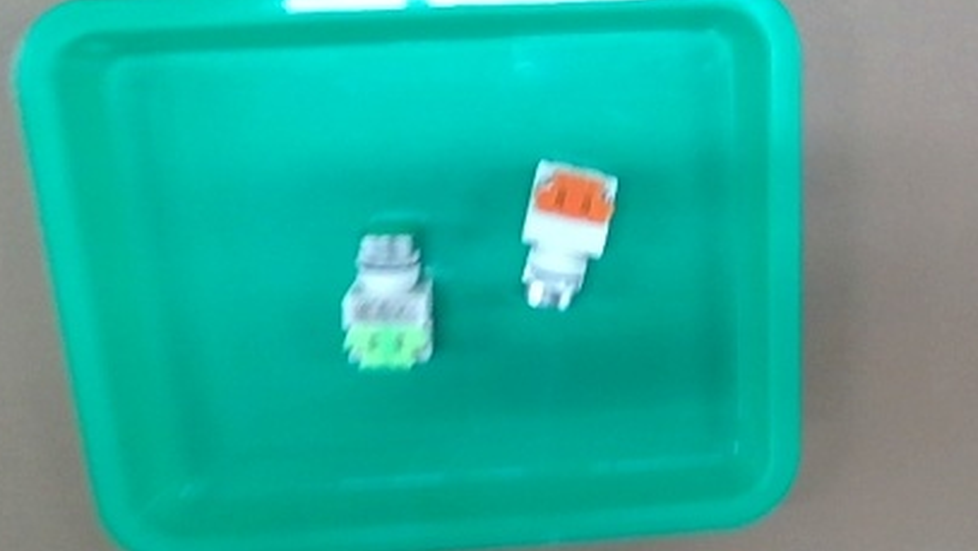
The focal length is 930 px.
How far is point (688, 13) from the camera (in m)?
0.414
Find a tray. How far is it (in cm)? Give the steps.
Position in the image: (428, 516)
Edges: (50, 287), (802, 255)
Size in the image = sqrt((802 - 50)**2 + (287 - 255)**2) = 753 px
Physical size ~ 33.3 cm
Distance from the camera = focal length * physical size / size in the image = 930 * 33.3 / 753 = 41.1 cm
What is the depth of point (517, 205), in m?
0.444
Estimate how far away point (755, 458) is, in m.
0.463
